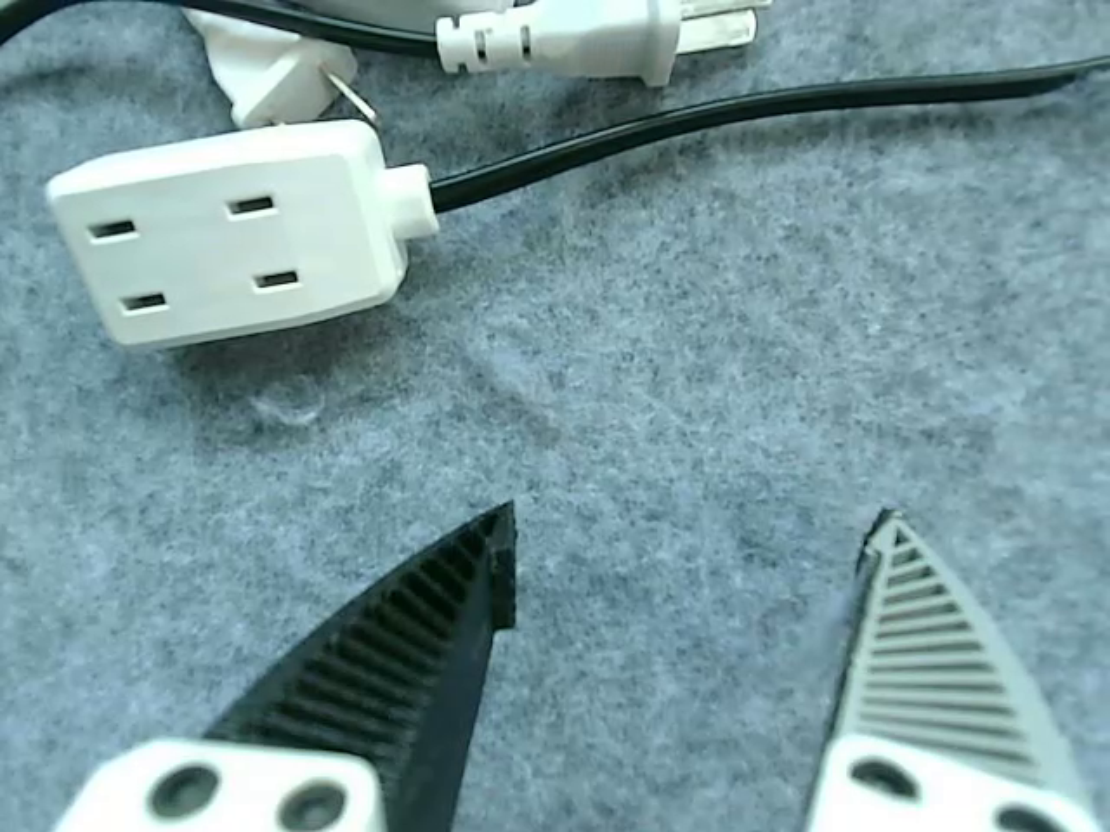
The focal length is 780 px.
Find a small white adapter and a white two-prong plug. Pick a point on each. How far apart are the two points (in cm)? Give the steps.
Small white adapter: at (264, 229), depth ≈ 15.5 cm
White two-prong plug: at (580, 39), depth ≈ 16.8 cm
Gap across the image ≈ 7.7 cm
Depth gap = 16.8 − 15.5 = 1.3 cm
Total distance = √(gap across the image² + depth gap²) = √(7.7² + 1.3²) = 7.8 cm
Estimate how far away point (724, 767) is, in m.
0.177
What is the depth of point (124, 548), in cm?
19.3
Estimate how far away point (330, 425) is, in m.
0.190
